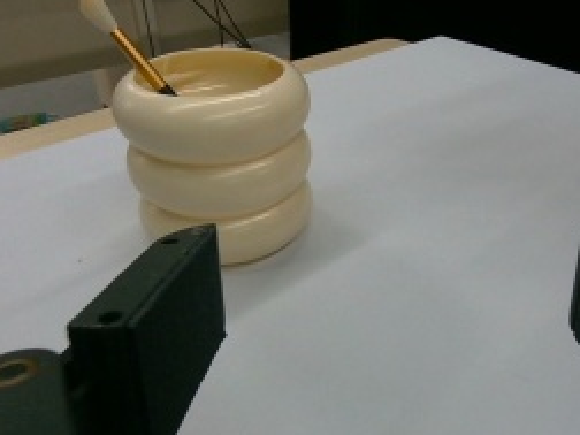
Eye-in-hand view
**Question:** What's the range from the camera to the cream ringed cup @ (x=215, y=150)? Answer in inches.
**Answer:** Maybe 9.8 in.

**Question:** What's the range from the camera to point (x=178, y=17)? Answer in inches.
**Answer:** Maybe 71.4 in.

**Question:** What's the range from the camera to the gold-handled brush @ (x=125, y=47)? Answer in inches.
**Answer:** Maybe 10.6 in.

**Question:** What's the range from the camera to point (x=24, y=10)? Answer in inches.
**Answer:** Maybe 63.3 in.

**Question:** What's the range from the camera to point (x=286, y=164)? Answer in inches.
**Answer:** Maybe 10.7 in.

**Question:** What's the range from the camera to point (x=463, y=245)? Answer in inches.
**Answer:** Maybe 11.9 in.

